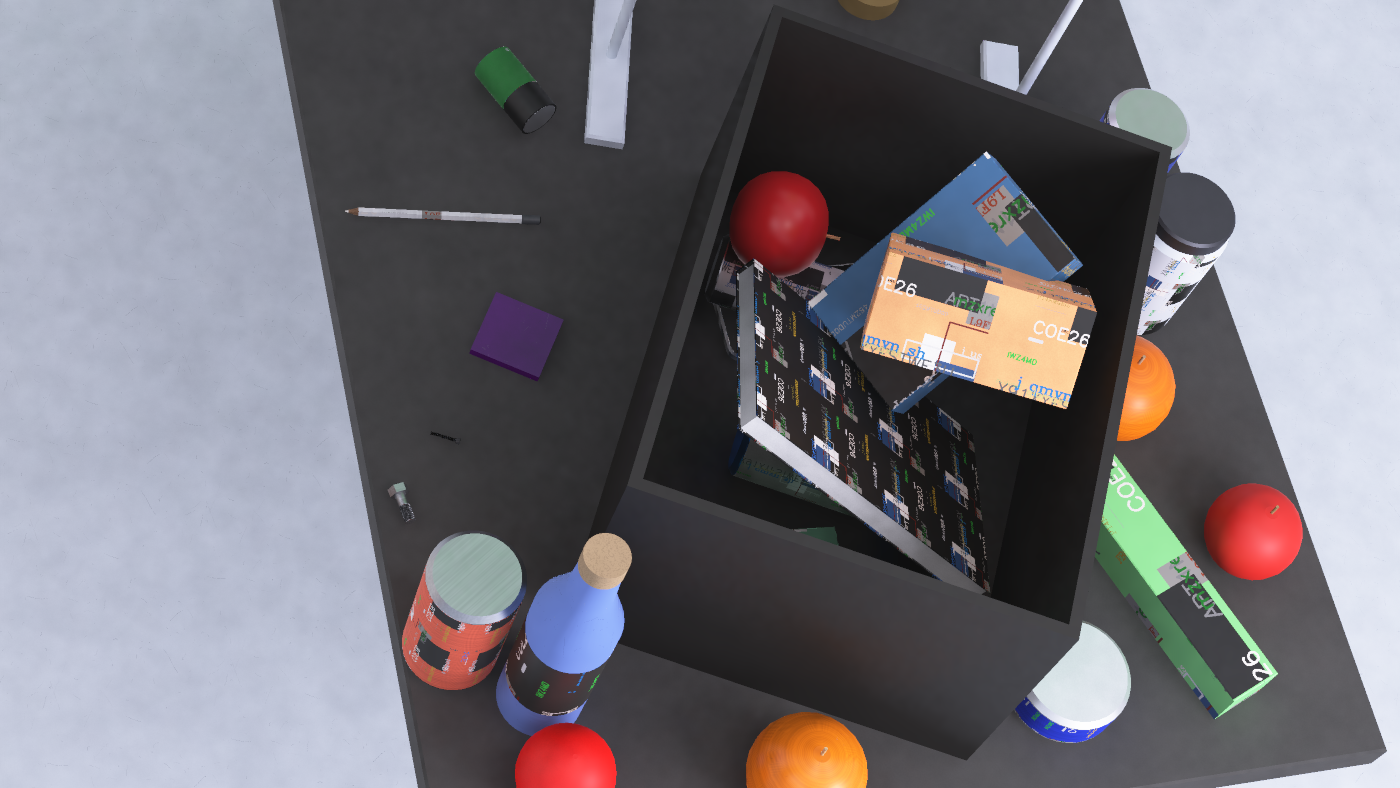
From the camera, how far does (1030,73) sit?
6.512 ft

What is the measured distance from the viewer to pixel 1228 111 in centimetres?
302.7

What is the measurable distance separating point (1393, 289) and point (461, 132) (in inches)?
55.99

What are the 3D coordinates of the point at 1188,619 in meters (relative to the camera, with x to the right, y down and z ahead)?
(0.352, 0.163, 1.840)

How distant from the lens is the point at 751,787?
1698mm

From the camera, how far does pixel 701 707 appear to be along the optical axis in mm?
1759

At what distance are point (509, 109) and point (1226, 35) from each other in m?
1.41

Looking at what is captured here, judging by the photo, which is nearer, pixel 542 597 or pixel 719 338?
pixel 542 597

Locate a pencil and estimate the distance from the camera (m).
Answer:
(446,215), 1.890 m

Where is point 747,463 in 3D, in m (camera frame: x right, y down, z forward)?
(0.034, 0.049, 1.804)

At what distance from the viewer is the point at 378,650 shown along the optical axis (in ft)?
8.05

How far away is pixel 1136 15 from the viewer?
10.055ft

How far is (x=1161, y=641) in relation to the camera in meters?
1.86

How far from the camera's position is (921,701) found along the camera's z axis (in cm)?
172.6

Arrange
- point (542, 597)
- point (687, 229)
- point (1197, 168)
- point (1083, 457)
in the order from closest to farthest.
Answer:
point (542, 597)
point (1083, 457)
point (687, 229)
point (1197, 168)

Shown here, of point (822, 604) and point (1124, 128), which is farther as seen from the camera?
point (1124, 128)

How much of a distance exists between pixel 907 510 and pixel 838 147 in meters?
0.31

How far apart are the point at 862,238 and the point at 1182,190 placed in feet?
0.81
